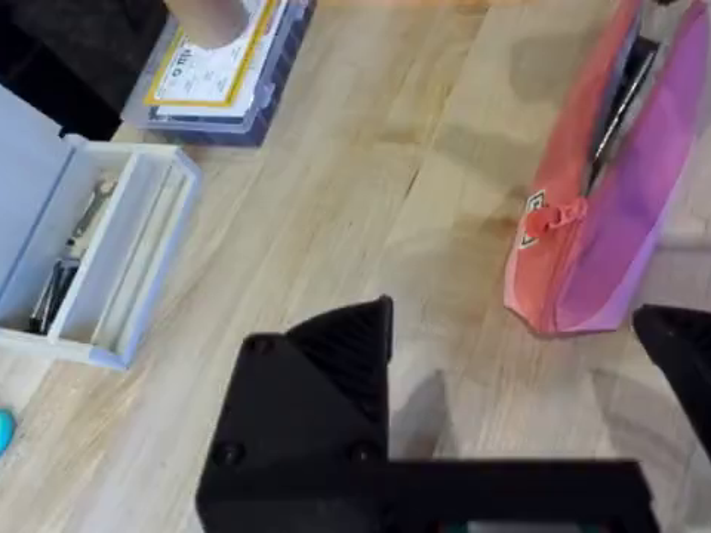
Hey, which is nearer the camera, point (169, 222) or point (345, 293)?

Point (345, 293)

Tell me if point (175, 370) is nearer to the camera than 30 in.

Yes

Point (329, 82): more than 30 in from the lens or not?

No

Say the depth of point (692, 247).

13.7 in

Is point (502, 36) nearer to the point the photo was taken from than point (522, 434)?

No

